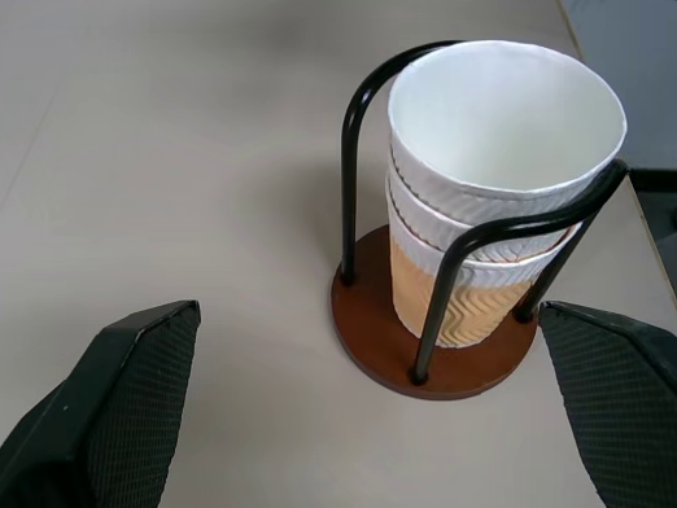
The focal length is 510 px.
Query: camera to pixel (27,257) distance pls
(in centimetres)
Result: around 29.5 centimetres
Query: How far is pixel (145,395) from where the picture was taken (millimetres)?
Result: around 74 millimetres
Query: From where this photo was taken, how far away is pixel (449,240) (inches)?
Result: around 6.8 inches
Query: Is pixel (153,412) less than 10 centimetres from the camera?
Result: yep
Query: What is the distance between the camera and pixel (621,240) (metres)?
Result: around 0.298 metres
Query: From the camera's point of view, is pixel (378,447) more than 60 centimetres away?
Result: nope
